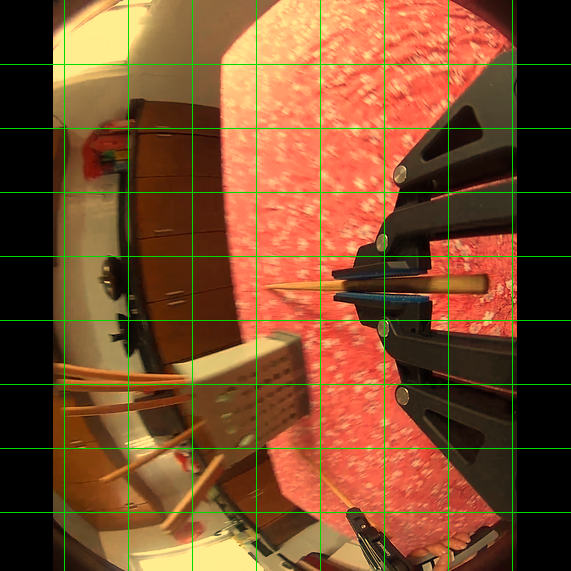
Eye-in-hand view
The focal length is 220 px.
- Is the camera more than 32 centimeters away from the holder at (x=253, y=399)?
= no
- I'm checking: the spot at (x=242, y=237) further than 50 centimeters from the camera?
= no
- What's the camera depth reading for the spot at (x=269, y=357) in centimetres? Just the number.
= 23
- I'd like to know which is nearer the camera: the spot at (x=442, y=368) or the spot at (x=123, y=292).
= spot at (x=442, y=368)
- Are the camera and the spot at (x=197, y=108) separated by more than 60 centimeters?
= yes
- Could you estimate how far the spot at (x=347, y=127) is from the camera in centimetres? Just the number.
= 16
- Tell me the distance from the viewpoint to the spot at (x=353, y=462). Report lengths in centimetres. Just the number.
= 22
